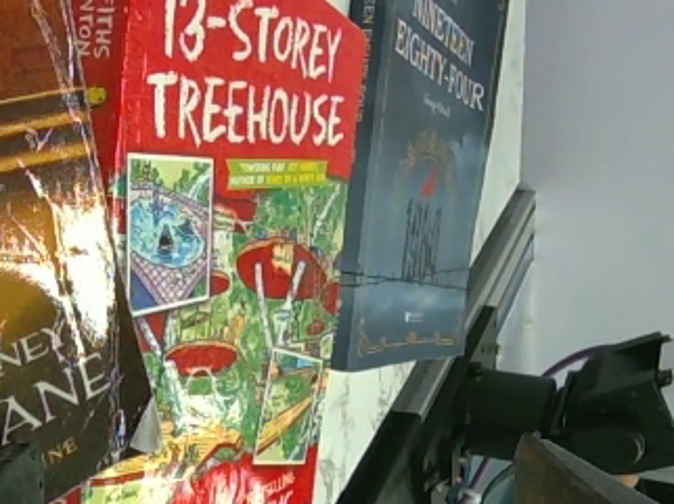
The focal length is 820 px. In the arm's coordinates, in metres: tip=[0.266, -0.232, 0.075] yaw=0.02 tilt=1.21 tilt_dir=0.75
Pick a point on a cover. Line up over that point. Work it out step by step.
Cover: pixel (222, 70)
Where the gripper would land: (111, 430)
Offset right in the picture: about 0.069 m
Offset up in the picture: about 0.079 m
Picture right, in the arm's axes = (cos(yaw), sin(yaw)) = (cos(0.02), sin(0.02)) = (1.000, 0.020)
Picture up, in the arm's axes = (-sin(yaw), cos(yaw)) = (-0.020, 1.000)
Move = offset right * picture right + offset up * picture up = 0.069 * (1.000, 0.020) + 0.079 * (-0.020, 1.000) = (0.067, 0.080) m
Target = tip + move = (0.266, -0.232) + (0.067, 0.080) = (0.333, -0.152) m
Length of the move = sqrt(0.067^2 + 0.080^2) = 0.104 m
Already lined up (within 0.02 m)? 0.104 >= 0.02, so no
